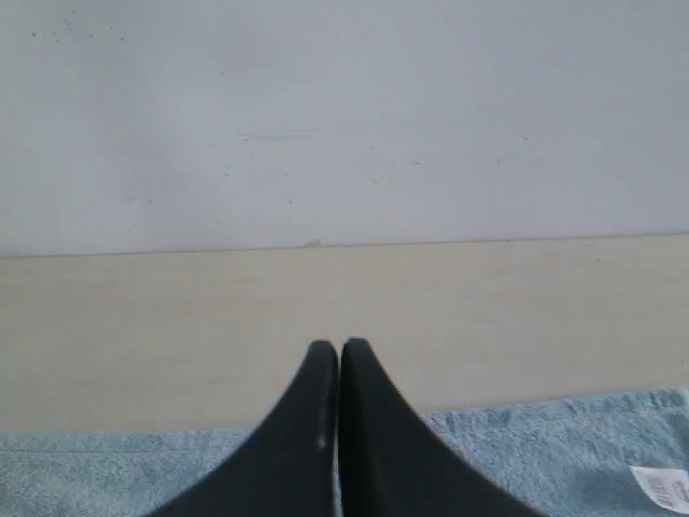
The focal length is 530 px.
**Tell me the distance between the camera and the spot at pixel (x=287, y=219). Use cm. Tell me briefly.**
Looks like 62.7 cm.

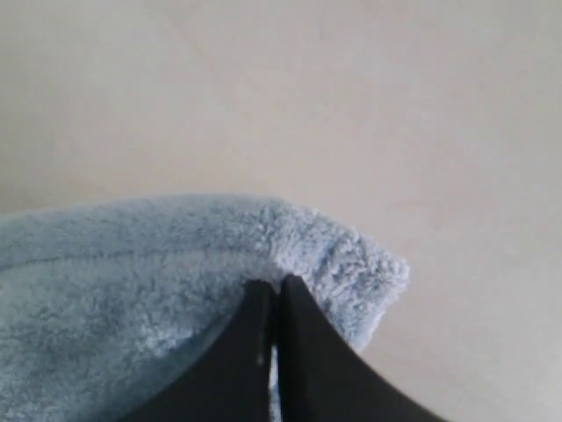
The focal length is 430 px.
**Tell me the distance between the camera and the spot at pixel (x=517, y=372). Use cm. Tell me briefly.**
Looks like 22.6 cm.

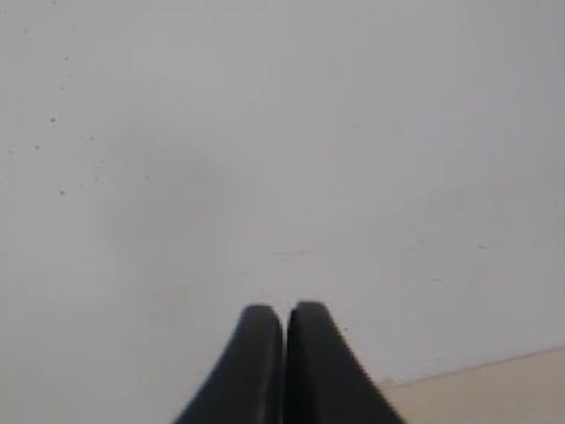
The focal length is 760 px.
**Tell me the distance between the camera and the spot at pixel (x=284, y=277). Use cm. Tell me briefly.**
Looks like 72.0 cm.

